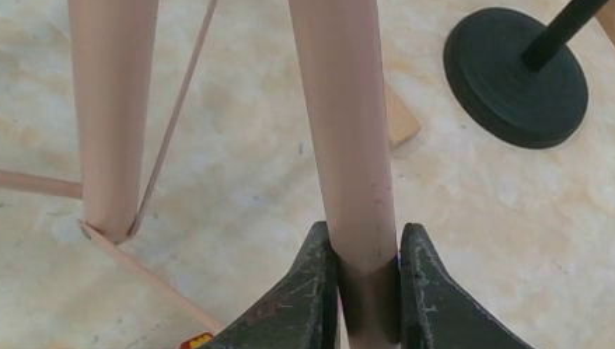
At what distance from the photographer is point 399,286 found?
123 millimetres

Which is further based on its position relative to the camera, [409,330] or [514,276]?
[514,276]

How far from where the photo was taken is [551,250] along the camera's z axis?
0.354 meters

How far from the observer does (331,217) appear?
115 millimetres

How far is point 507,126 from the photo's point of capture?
37.5 centimetres

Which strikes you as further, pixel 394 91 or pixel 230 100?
pixel 394 91

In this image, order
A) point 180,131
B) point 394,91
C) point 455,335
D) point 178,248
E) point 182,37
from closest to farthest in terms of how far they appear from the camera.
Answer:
point 455,335
point 178,248
point 180,131
point 182,37
point 394,91

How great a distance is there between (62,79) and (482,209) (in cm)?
23.8

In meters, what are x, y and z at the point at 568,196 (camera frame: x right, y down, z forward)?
(0.170, 0.015, 0.377)

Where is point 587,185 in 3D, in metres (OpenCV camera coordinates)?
(0.188, 0.008, 0.386)

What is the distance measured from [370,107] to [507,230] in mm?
278

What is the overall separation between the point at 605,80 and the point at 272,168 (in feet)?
0.920

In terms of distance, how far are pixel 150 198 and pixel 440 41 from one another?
22.1 centimetres

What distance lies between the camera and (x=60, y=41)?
327 millimetres

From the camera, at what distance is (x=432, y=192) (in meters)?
0.348

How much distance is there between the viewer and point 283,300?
0.098m

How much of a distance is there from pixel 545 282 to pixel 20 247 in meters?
0.271

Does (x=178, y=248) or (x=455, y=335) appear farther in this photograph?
(x=178, y=248)

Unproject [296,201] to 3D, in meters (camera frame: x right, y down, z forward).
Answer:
(-0.005, 0.014, 0.323)

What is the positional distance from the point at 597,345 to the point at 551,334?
32 millimetres

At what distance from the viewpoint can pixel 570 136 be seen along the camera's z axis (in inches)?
15.80

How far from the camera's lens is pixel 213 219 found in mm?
307

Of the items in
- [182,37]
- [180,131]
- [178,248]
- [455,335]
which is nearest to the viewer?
[455,335]
